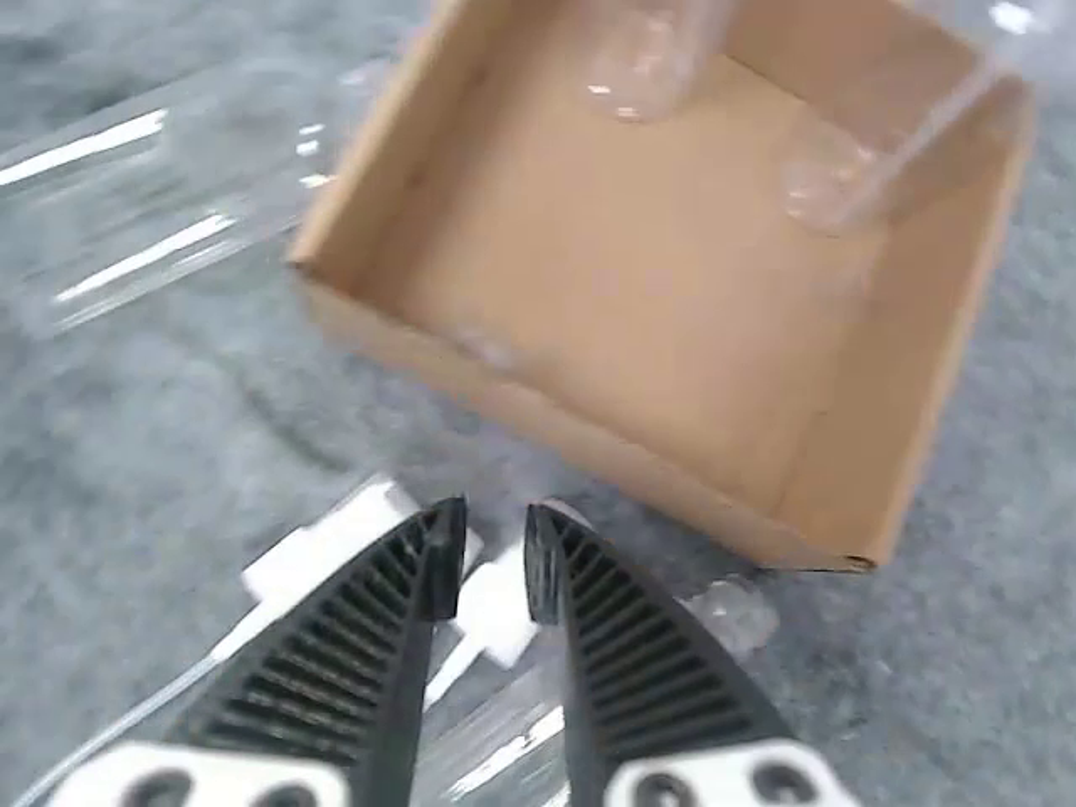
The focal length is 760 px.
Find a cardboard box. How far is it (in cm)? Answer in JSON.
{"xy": [599, 278], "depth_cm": 23.9}
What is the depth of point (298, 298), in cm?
21.5
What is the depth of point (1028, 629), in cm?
23.6
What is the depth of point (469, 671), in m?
0.204
